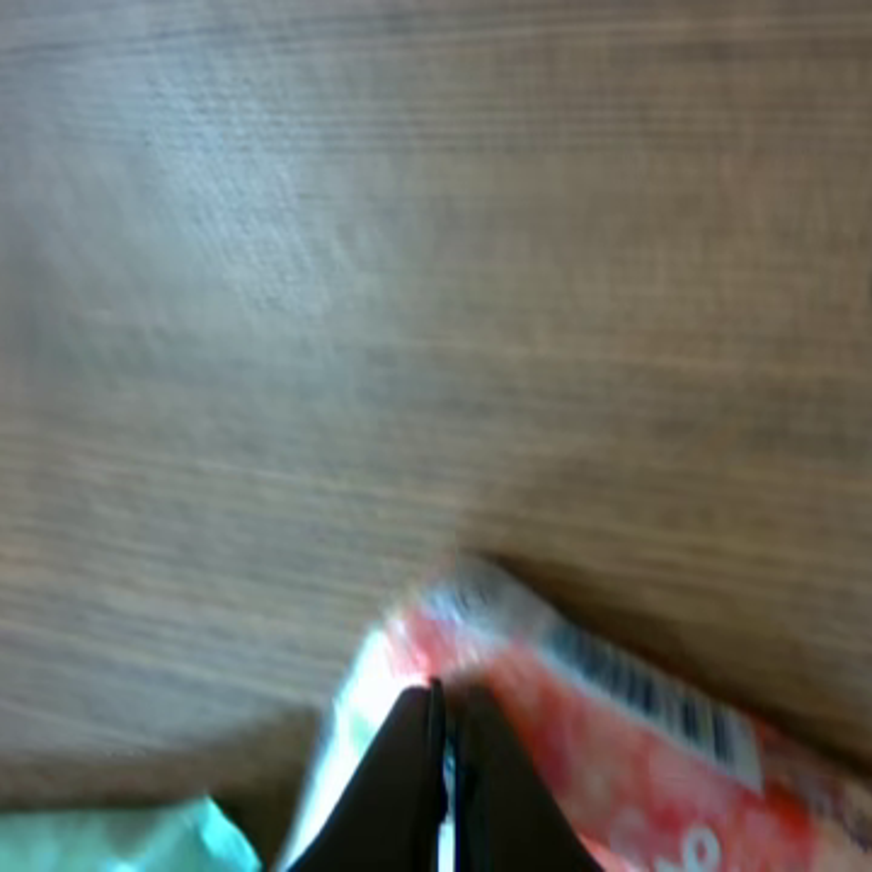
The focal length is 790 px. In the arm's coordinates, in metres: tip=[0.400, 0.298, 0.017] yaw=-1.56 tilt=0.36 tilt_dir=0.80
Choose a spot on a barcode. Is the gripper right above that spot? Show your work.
Barcode: pixel (667, 703)
Where the gripper would land: (474, 668)
Gap right in the picture ≈ 0.026 m
Gap up in the picture ≈ -0.003 m
Picture right, in the arm's axes = (cos(yaw), sin(yaw)) = (cos(-1.56), sin(-1.56)) = (0.011, -1.000)
Picture up, in the arm's axes = (-sin(yaw), cos(yaw)) = (1.000, 0.011)
Move = gap right * picture right + gap up * picture up = 0.026 * (0.011, -1.000) + (-0.003) * (1.000, 0.011) = (-0.003, -0.026) m
Target = tip + move = (0.400, 0.298) + (-0.003, -0.026) = (0.397, 0.272) m
Distance to move = sqrt((-0.003)^2 + (-0.026)^2) = 0.026 m
Lined up (within 0.02 m)? 0.026 >= 0.02, so no
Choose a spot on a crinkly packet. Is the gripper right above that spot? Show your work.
Crinkly packet: pixel (689, 790)
Where the gripper would land: (474, 668)
Gap right in the picture ≈ 0.029 m
Gap up in the picture ≈ -0.011 m
Picture right, in the arm's axes = (cos(yaw), sin(yaw)) = (cos(-1.56), sin(-1.56)) = (0.011, -1.000)
Picture up, in the arm's axes = (-sin(yaw), cos(yaw)) = (1.000, 0.011)
Move = gap right * picture right + gap up * picture up = 0.029 * (0.011, -1.000) + (-0.011) * (1.000, 0.011) = (-0.011, -0.029) m
Target = tip + move = (0.400, 0.298) + (-0.011, -0.029) = (0.389, 0.269) m
Distance to move = sqrt((-0.011)^2 + (-0.029)^2) = 0.031 m
Lined up (within 0.02 m)? 0.031 >= 0.02, so no
